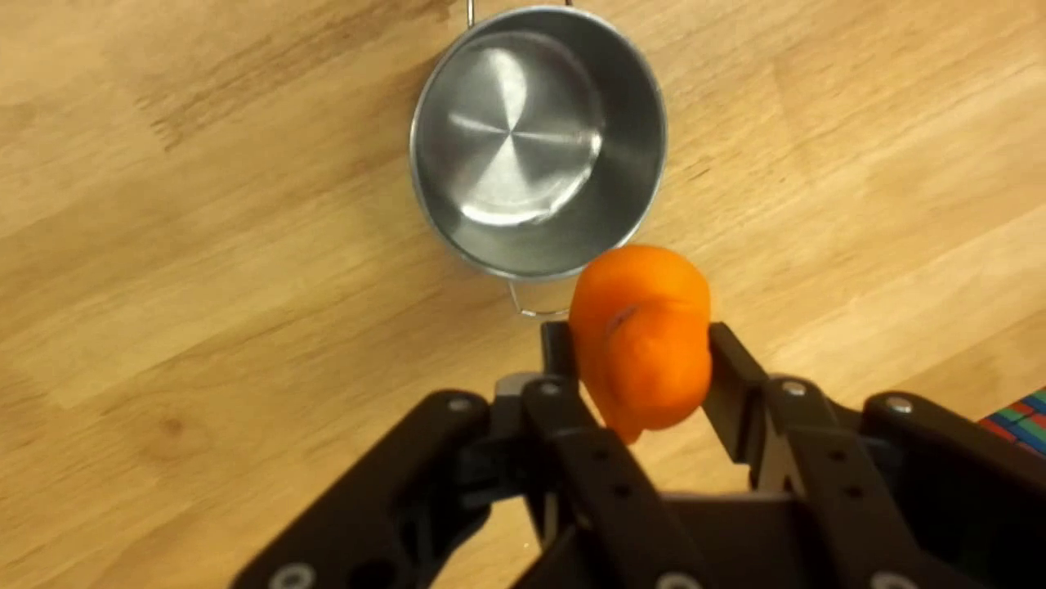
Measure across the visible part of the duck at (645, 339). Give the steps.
True size ≈ 5.0 cm
Endpoints: (626, 245), (664, 429)
Apparent size = √((664 - 626)² + (429 - 245)²) = 188 px
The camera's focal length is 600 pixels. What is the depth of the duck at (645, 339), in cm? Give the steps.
Distance = focal length · true size / apparent size = 600 · 5.0 / 188 = 16.0 cm
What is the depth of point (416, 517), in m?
0.096
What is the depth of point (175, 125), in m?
0.248
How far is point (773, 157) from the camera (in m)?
0.315
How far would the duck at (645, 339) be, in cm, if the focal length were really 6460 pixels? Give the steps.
Distance = focal length · true size / apparent size = 6460 · 5.0 / 188 = 171.8 cm
